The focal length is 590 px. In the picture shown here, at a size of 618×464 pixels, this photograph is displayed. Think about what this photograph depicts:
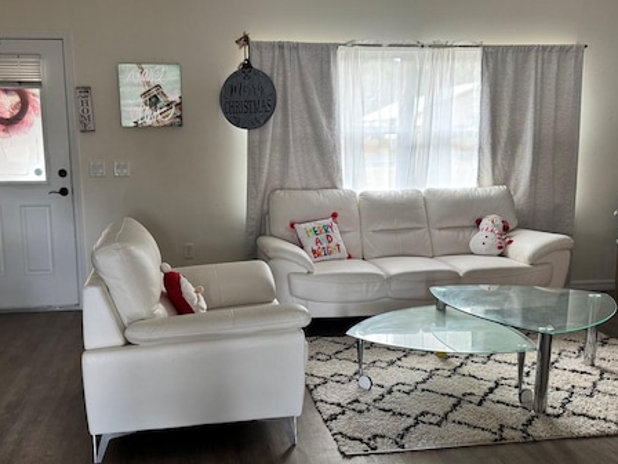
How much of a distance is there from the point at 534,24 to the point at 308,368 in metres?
3.40

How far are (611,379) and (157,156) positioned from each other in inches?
130

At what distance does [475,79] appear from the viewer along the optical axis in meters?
4.84

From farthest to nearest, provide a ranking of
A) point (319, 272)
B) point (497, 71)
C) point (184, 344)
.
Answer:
1. point (497, 71)
2. point (319, 272)
3. point (184, 344)

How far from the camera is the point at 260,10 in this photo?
4.49 metres

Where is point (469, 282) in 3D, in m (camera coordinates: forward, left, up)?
(4.09, -1.08, -0.34)

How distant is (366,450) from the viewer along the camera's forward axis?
2446mm

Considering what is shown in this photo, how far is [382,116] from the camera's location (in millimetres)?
4743

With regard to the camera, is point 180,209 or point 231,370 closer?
point 231,370

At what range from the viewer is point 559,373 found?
10.9ft

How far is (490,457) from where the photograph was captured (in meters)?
2.43

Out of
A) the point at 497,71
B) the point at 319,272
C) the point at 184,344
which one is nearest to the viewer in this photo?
the point at 184,344

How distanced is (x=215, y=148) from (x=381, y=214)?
137 centimetres

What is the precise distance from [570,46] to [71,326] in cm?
439

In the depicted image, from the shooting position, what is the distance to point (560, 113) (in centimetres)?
497

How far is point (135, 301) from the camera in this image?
2.32 meters

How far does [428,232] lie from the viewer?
15.2ft

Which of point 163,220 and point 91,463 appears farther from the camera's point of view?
point 163,220

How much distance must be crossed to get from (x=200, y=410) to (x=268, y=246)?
1.80m

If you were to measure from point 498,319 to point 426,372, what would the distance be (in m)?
0.55

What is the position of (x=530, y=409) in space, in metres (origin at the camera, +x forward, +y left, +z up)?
(2.85, -1.03, -0.83)

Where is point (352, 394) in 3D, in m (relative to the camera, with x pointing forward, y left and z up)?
(2.99, -0.21, -0.82)
